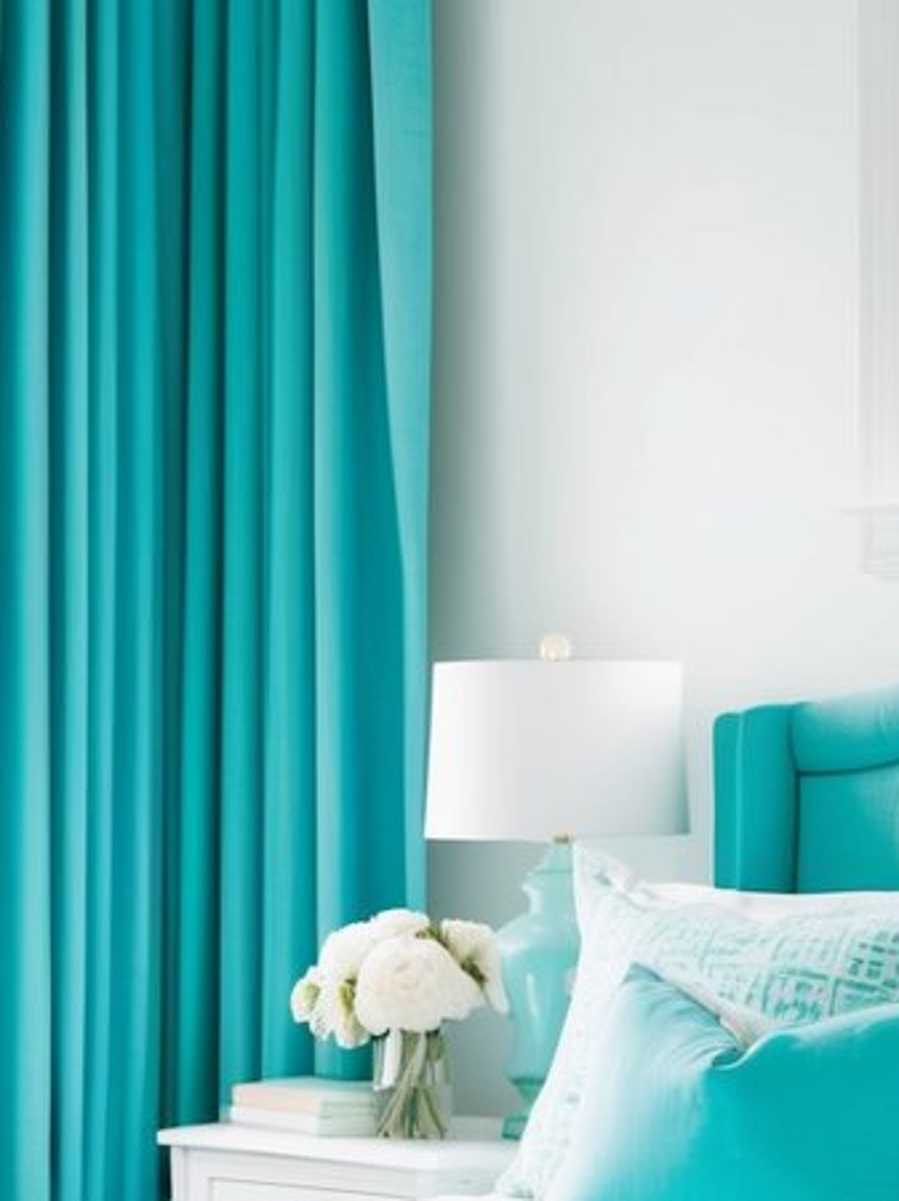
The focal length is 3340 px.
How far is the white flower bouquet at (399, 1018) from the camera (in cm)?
416.8
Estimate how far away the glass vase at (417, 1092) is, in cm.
418.4
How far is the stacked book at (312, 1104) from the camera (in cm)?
426.2
